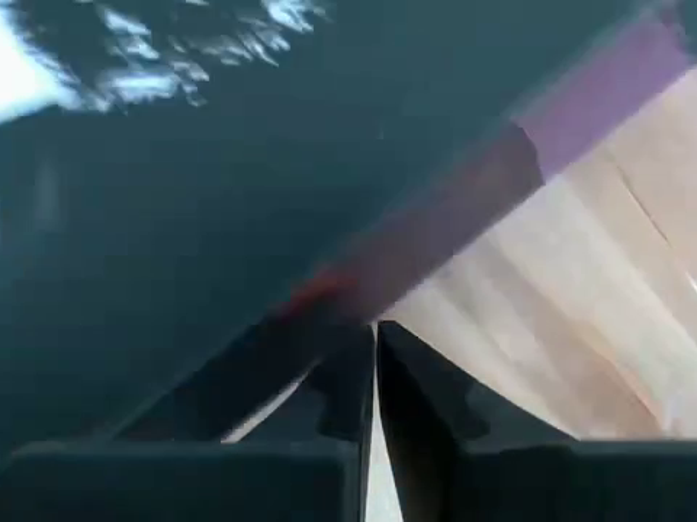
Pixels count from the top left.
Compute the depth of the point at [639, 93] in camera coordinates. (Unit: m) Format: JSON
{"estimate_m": 0.127}
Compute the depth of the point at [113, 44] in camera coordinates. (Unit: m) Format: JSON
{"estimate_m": 0.102}
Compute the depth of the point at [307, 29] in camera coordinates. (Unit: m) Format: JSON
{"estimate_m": 0.110}
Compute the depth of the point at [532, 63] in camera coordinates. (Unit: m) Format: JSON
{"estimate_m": 0.118}
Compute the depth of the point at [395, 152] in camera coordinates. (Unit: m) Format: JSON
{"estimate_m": 0.114}
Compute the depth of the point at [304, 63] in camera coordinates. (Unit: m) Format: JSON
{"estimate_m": 0.110}
